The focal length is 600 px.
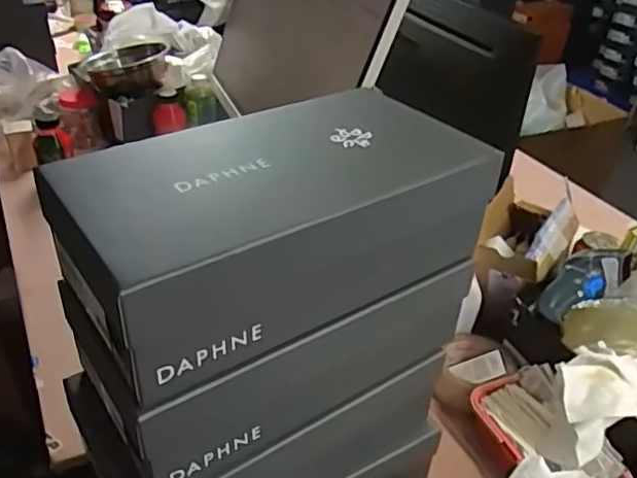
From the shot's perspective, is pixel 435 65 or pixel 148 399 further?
pixel 435 65

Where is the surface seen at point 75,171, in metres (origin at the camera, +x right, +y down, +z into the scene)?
(-0.167, -0.046, 0.407)

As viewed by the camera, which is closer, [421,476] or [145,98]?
[421,476]

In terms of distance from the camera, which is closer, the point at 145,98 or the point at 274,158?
the point at 274,158

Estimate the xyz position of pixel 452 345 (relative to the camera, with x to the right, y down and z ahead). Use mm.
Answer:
(172, 137, 787)

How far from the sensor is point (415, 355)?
20.77 inches

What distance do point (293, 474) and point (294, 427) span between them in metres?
0.059

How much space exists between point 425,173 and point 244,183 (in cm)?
12.7

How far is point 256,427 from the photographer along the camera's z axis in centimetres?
43.8

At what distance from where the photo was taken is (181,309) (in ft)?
1.099

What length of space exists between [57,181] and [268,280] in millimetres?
162

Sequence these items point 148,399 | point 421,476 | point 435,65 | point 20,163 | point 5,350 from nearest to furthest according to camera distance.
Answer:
1. point 148,399
2. point 421,476
3. point 435,65
4. point 20,163
5. point 5,350

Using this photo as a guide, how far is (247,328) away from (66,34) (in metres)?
1.559

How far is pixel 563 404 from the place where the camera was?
61.3 cm

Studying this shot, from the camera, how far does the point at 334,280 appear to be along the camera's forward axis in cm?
41.5

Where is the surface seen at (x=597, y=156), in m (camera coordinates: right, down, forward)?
(0.996, -0.296, 2.208)

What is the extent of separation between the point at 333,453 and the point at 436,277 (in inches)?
6.97

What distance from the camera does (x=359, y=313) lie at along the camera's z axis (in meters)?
0.448

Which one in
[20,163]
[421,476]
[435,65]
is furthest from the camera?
[20,163]

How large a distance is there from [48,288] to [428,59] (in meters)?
0.617

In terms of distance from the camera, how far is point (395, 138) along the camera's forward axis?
0.468m

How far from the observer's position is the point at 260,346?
0.399m

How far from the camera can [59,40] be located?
5.403ft
